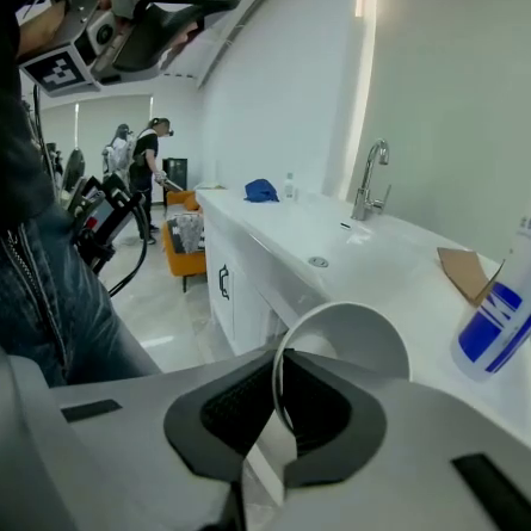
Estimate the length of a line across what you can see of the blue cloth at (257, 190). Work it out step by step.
Actual size: about 13.5 cm
Edges: (246, 190), (276, 190)
Size in pixels = 276 - 246 = 30 px
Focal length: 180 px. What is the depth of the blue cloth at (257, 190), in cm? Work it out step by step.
Depth = focal length * actual size / size in pixels = 180 * 13.5 / 30 = 81.0 cm
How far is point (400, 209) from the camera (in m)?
0.664
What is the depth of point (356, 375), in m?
0.070
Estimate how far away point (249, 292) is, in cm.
44.6
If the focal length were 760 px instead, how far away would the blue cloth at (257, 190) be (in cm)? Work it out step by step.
Depth = focal length * actual size / size in pixels = 760 * 13.5 / 30 = 342.0 cm
